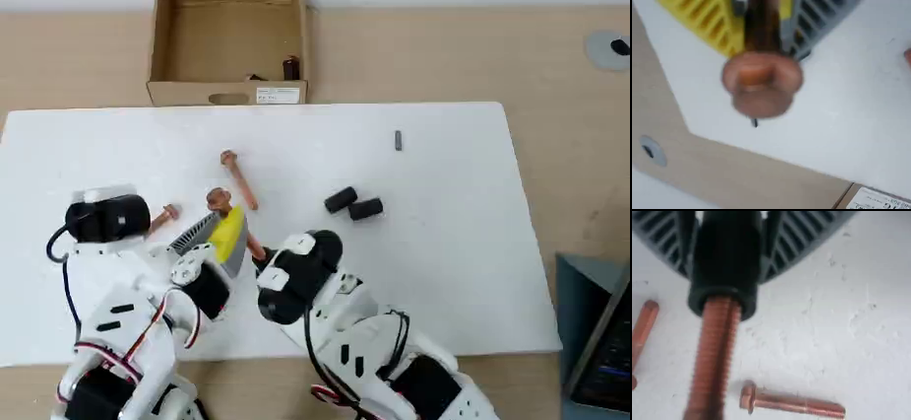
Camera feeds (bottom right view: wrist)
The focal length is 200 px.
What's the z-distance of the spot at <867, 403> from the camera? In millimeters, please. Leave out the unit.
195
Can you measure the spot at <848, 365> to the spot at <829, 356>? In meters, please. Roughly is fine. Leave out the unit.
0.02
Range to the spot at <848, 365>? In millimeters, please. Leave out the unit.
197
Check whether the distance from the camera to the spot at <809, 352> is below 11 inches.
yes
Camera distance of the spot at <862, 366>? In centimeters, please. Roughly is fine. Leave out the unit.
20
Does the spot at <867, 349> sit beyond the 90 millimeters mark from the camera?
yes
